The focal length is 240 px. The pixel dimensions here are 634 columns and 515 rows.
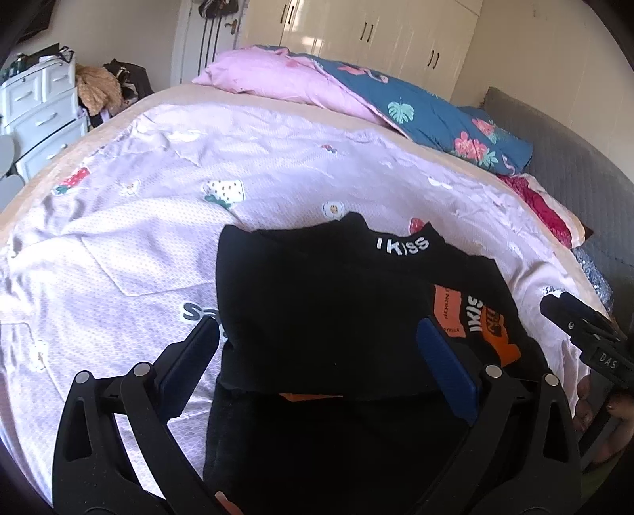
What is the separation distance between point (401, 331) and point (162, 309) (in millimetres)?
215

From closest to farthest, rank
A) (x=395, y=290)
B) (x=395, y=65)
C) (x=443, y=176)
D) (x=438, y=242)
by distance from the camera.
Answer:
(x=395, y=290) < (x=438, y=242) < (x=443, y=176) < (x=395, y=65)

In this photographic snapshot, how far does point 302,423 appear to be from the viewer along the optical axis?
13.6 centimetres

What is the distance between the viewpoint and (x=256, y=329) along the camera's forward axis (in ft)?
0.573

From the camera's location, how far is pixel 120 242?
19.5cm

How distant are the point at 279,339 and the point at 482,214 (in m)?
0.551

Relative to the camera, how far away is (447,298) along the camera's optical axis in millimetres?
250

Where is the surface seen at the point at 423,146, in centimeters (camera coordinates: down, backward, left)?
(-43.5, -87.1, -43.8)

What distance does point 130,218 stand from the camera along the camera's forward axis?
219 millimetres

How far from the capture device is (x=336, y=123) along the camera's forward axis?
75.7cm

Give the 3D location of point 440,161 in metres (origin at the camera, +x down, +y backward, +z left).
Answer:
(-0.332, -0.769, -0.454)

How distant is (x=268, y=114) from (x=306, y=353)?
1.722 feet

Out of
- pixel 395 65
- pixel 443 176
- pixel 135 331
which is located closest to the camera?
pixel 135 331

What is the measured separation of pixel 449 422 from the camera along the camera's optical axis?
15.0 cm

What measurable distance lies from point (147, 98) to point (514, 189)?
1790 millimetres

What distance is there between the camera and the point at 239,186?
1.046 ft

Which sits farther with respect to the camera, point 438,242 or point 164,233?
point 438,242

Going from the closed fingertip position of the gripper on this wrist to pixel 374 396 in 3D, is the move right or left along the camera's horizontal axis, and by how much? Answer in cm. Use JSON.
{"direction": "right", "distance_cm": 4.5}

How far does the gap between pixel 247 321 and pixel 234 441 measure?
0.093 meters

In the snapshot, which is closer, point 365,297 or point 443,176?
point 365,297

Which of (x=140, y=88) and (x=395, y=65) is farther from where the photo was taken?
(x=395, y=65)

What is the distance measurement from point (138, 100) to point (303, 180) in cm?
189.4

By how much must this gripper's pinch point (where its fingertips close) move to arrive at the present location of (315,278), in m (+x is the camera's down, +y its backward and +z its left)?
(-0.010, -0.101, 0.001)

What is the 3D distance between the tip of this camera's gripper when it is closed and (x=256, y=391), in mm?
71

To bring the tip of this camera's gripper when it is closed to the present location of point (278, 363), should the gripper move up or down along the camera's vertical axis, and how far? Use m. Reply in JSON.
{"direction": "down", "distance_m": 0.043}

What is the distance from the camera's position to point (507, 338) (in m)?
0.224

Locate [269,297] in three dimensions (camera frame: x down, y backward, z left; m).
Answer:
(0.038, -0.201, 0.040)
